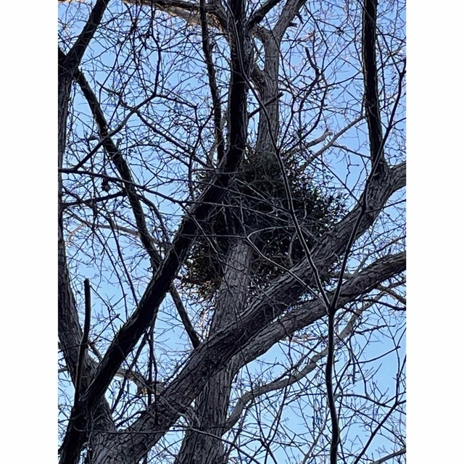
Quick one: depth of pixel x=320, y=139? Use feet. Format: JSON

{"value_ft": 16.2}

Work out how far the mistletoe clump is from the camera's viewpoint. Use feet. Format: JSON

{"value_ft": 16.4}

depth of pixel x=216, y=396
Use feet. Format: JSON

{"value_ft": 16.1}

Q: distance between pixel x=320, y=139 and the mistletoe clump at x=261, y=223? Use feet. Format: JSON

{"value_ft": 1.6}

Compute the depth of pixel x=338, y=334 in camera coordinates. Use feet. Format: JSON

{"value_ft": 15.6}

